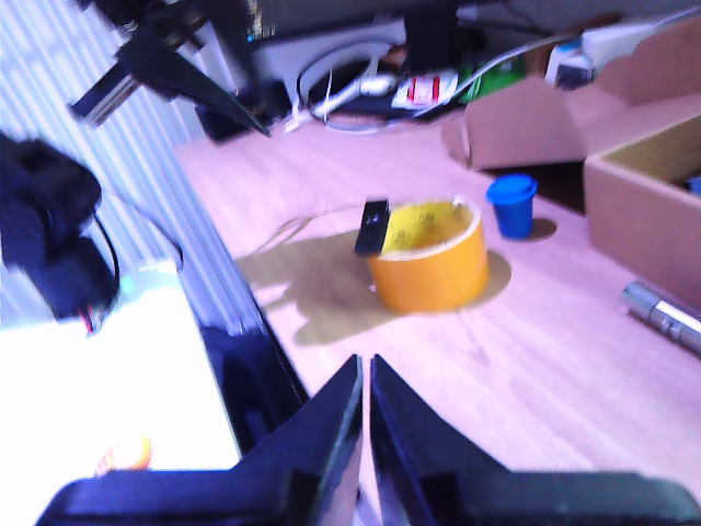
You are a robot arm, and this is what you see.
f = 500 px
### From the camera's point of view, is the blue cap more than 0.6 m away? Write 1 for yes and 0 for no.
0

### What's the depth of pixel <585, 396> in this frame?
0.256 m

